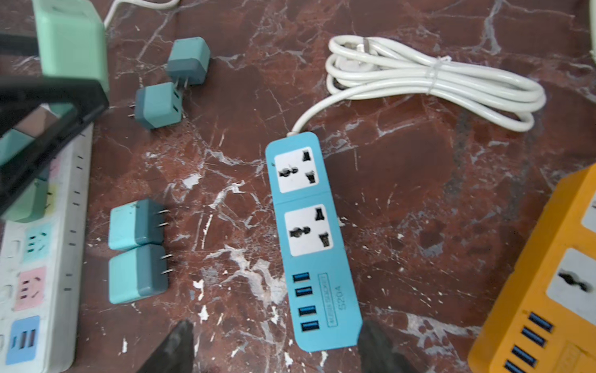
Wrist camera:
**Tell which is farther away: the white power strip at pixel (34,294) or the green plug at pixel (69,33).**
the white power strip

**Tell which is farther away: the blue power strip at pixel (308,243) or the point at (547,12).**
the point at (547,12)

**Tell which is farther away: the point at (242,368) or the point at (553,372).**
the point at (242,368)

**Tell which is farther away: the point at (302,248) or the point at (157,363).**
the point at (302,248)

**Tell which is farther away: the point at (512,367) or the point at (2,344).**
the point at (2,344)

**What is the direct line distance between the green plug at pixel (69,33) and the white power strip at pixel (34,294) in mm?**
259 mm

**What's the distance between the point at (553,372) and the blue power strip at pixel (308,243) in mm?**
158 mm

